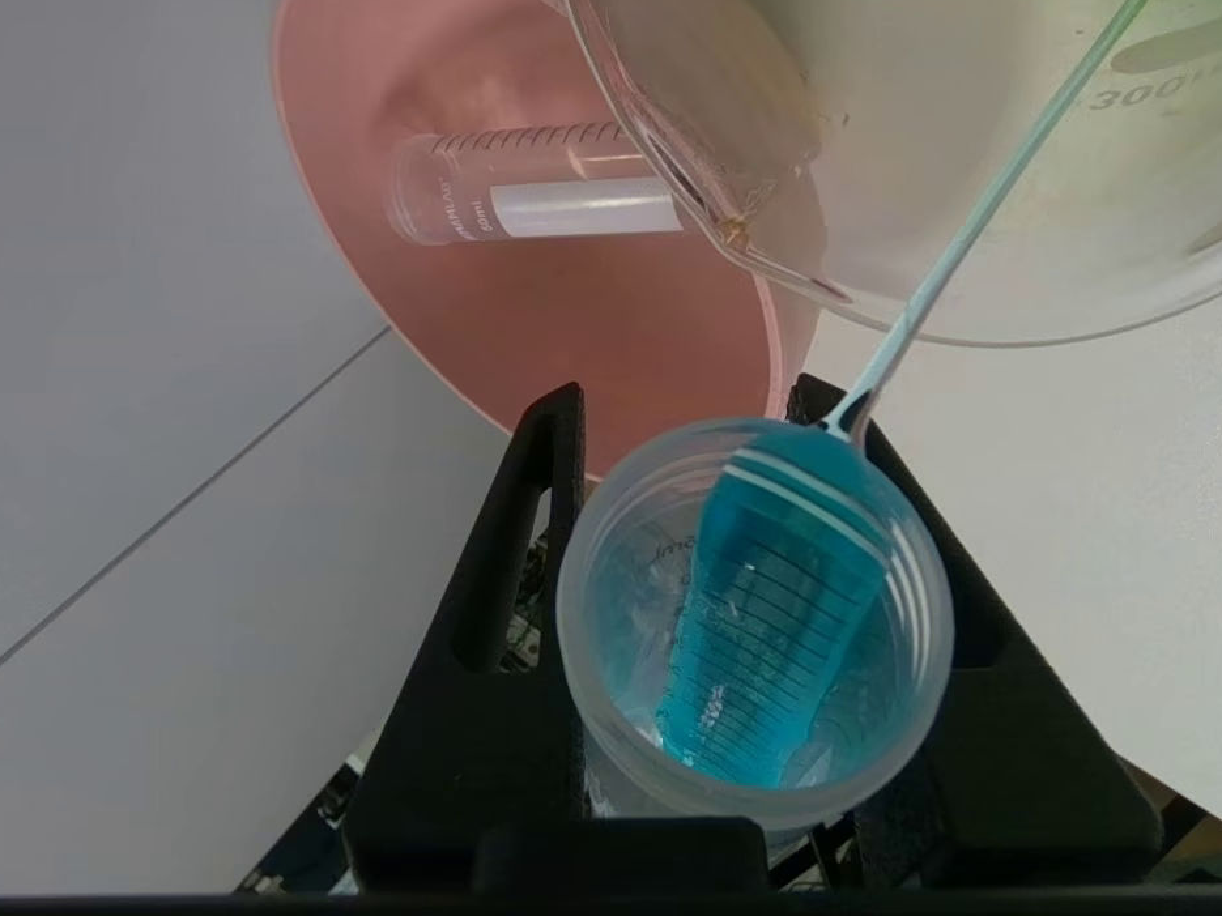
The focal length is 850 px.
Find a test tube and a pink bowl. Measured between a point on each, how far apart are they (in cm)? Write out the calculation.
Test tube: at (553, 179), depth: about 21.3 cm
Pink bowl: at (413, 55), depth: about 22.5 cm
Difference in the image plane: about 5.3 cm
Depth difference = 22.5 - 21.3 = 1.2 cm
Straight-line distance = sqrt(difference in the image plane^2 + depth difference^2) = sqrt(5.3^2 + 1.2^2) = 5.4 cm
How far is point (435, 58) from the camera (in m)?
0.23
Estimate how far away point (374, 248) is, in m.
0.25
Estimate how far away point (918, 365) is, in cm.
26.3
